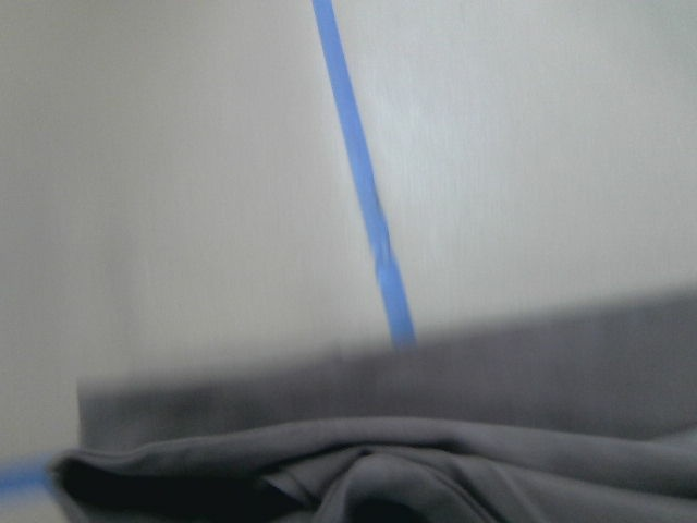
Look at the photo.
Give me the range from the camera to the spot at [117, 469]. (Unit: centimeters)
~17.7 centimeters
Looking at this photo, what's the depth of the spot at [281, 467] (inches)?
~7.1 inches
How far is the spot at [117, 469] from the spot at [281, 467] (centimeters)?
~5.7 centimeters
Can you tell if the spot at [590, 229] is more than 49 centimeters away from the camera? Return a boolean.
False
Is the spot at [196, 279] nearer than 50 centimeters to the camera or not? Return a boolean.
True
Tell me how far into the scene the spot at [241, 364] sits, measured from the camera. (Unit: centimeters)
~20.0 centimeters
